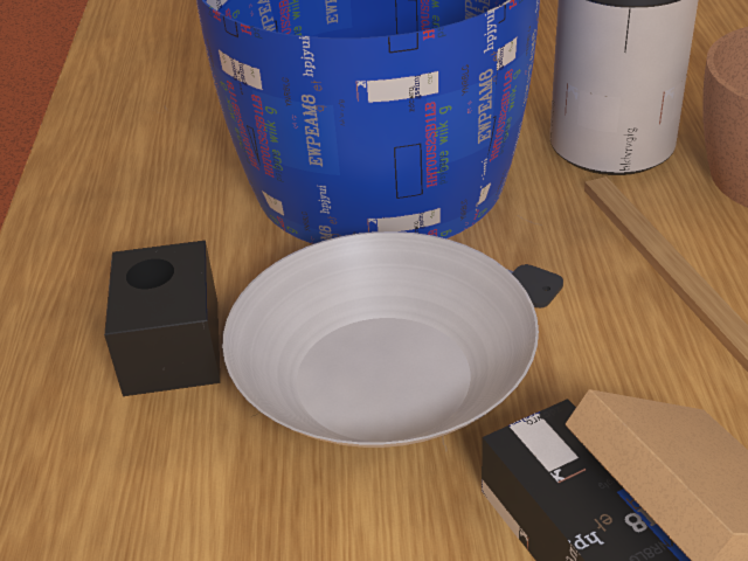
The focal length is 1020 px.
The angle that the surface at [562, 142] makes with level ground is 90 deg.
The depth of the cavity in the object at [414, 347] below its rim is 31 millimetres.
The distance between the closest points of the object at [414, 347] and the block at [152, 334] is 8 millimetres.
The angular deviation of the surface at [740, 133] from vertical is 6 deg.
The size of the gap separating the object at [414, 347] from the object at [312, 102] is 21 millimetres.
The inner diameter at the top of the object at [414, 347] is 136 millimetres.
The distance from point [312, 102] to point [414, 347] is 125 millimetres.
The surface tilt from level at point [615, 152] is 90 deg.
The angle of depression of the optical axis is 39 deg.
